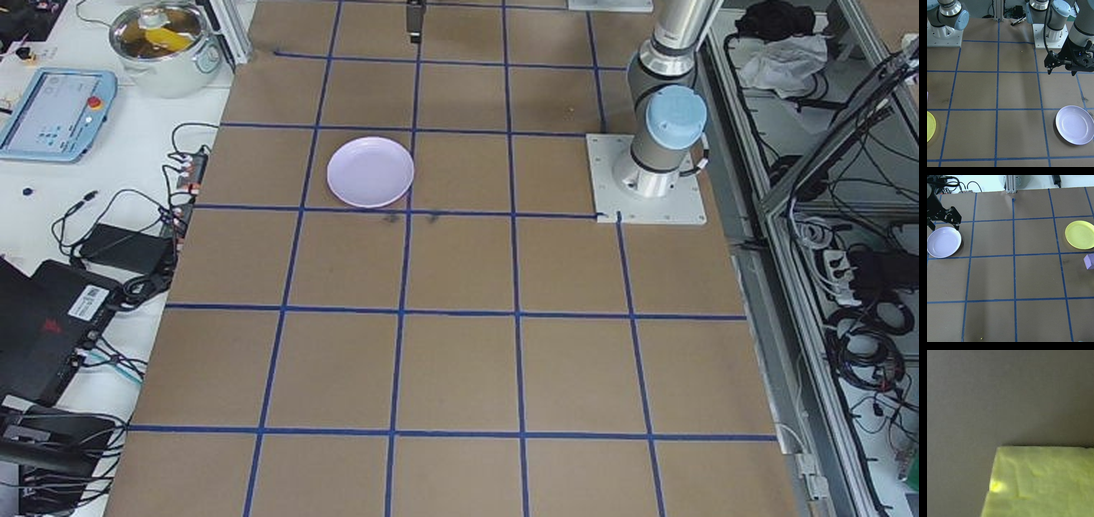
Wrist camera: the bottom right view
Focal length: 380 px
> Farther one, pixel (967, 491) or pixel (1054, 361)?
Pixel (967, 491).
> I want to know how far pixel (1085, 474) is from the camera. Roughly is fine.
0.13 m.
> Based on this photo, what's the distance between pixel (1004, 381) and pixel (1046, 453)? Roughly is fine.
0.03 m.
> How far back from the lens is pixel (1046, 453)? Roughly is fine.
0.14 m.
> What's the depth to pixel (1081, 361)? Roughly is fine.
0.14 m.
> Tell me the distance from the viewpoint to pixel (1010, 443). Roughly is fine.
0.15 m.
